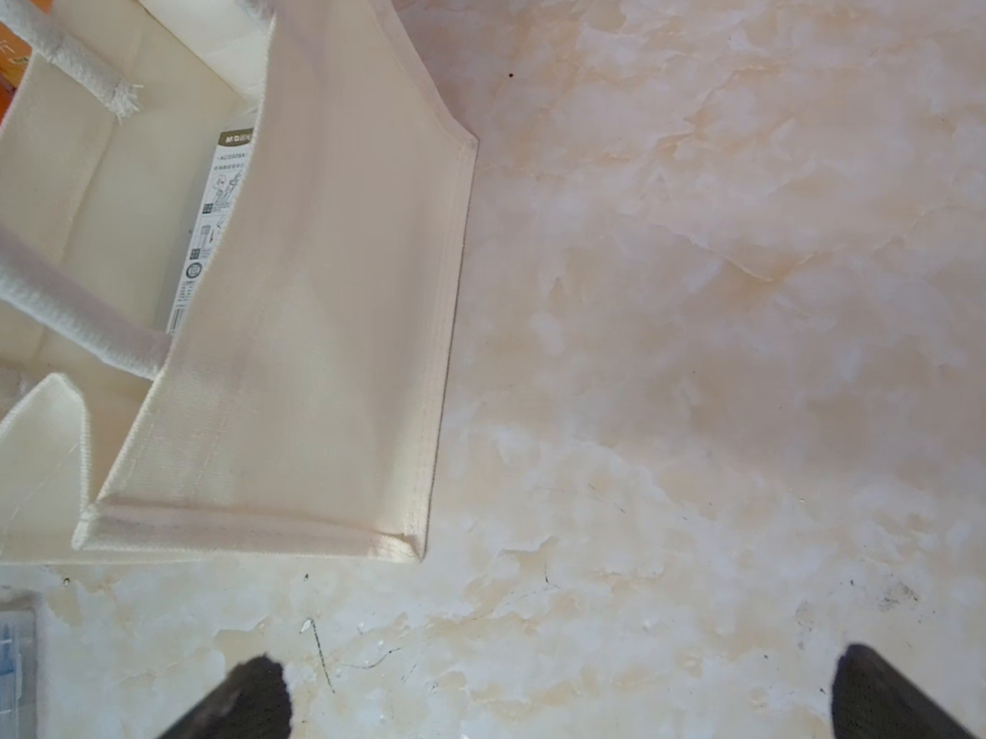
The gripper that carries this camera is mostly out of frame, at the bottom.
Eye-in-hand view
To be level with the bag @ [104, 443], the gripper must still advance 7.6 cm.
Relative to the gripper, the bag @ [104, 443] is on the left.
